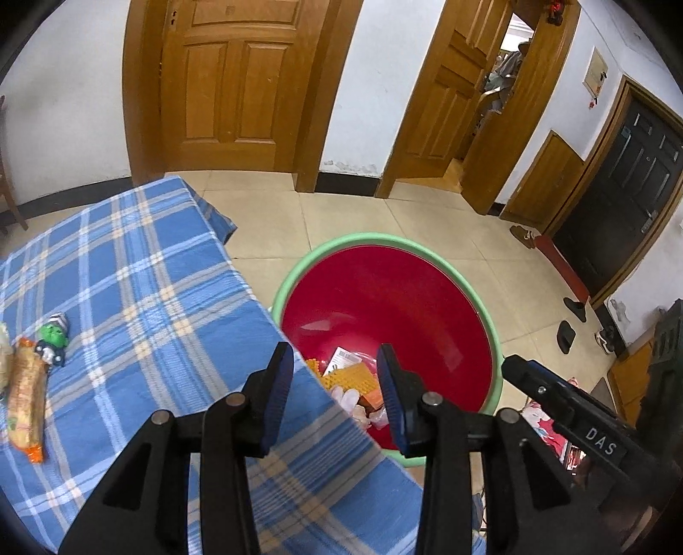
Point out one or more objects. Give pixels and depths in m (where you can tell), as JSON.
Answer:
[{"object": "orange snack wrapper", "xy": [27, 405]}, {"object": "blue plaid table", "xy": [127, 277], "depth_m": 0.178}]

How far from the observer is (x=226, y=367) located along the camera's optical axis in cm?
15.9

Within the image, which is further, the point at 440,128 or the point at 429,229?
the point at 440,128

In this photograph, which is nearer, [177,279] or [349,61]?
[177,279]

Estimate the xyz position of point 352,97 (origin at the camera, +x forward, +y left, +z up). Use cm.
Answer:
(95.2, -6.2, 81.9)

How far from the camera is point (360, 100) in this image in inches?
38.22

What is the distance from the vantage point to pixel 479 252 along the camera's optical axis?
4.480 ft

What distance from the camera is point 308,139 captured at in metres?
1.082

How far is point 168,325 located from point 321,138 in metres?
1.156

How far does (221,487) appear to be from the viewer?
4.3 cm

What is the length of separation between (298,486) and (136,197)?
1.147 feet

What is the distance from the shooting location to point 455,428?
0.202ft

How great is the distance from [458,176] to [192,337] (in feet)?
8.078

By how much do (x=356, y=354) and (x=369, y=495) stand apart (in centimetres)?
33.0

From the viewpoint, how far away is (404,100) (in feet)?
3.270

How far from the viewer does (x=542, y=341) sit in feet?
3.368

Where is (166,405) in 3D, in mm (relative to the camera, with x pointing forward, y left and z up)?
(129, 110, -79)

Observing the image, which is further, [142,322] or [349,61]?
[349,61]
